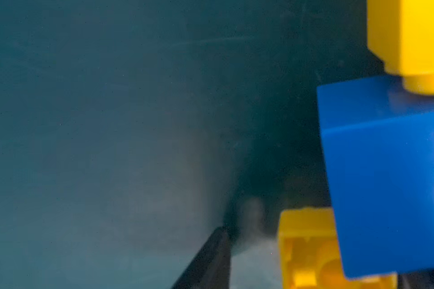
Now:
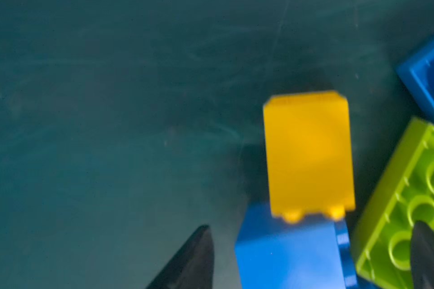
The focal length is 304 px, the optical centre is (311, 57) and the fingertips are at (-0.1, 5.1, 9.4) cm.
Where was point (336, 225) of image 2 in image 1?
out of view
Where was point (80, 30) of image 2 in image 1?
out of view
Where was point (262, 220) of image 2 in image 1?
[369, 93]
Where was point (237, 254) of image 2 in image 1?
[325, 144]
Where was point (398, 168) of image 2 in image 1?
out of view
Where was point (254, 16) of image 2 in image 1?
out of view
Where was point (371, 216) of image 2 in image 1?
out of view
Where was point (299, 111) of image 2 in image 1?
out of view
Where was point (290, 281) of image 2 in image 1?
[422, 195]
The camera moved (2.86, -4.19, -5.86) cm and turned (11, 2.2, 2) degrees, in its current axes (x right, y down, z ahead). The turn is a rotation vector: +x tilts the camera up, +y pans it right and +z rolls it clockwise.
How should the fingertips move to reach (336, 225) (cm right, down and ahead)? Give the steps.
In image 1: out of view, so can't triangulate
Depth ≈ 11.5 cm
Right of the camera ≈ 0.9 cm
Down from the camera ≈ 5.9 cm
From the fingertips = (right, down, depth) - fingertips = (0.9, 5.9, 11.5) - (-0.1, 5.1, 9.4) = (1.0, 0.8, 2.1) cm
Between the fingers? maybe
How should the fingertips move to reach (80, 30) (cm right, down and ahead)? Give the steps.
In image 1: out of view, so can't triangulate
Depth ≈ 14.0 cm
Right of the camera = (x - centre x) × depth / focal length = (80 - 311) × 14.0 / 304 = -10.6 cm
Down from the camera = (y - centre y) × depth / focal length = (30 - 57) × 14.0 / 304 = -1.2 cm
From the fingertips = (right, down, depth) - fingertips = (-10.6, -1.2, 14.0) - (-0.1, 5.1, 9.4) = (-10.5, -6.3, 4.6) cm
Between the fingers? no
